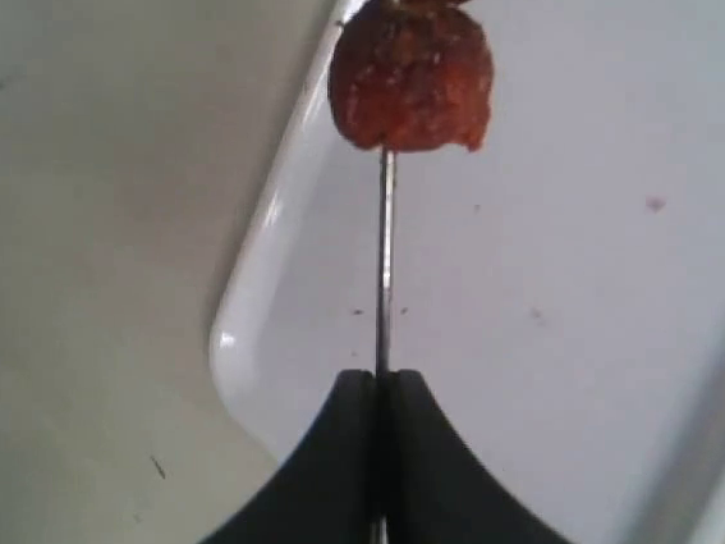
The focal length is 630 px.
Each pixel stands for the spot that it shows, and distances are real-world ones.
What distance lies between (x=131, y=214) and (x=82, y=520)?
6.60 inches

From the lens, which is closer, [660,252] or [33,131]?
[660,252]

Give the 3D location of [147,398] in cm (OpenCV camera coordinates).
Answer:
(-10.8, 6.4, 32.6)

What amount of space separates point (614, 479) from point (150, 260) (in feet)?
0.80

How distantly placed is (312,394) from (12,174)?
11.43 inches

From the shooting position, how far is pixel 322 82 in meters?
0.26

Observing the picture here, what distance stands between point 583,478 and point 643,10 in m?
0.14

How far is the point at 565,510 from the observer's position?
0.20 metres

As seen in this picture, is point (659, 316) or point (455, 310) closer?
point (659, 316)

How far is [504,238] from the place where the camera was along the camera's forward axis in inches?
8.32

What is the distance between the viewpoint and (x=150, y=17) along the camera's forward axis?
1.124 ft

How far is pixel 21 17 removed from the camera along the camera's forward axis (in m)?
0.43

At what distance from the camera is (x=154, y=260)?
12.97 inches

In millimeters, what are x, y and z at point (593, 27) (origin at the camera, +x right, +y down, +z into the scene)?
(74, -78, 198)

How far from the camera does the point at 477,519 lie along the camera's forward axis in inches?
2.84

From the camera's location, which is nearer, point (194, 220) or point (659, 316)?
point (659, 316)

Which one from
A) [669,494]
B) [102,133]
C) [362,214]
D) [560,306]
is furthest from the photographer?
[102,133]

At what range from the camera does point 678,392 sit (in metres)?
0.18

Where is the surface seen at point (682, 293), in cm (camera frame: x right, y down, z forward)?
(9.1, 0.6, 17.9)

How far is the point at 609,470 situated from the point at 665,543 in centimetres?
2.3

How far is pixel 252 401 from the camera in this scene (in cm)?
27.8

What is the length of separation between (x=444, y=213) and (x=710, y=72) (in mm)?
93

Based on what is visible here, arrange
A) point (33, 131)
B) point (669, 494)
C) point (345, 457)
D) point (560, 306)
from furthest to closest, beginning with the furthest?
point (33, 131), point (560, 306), point (669, 494), point (345, 457)
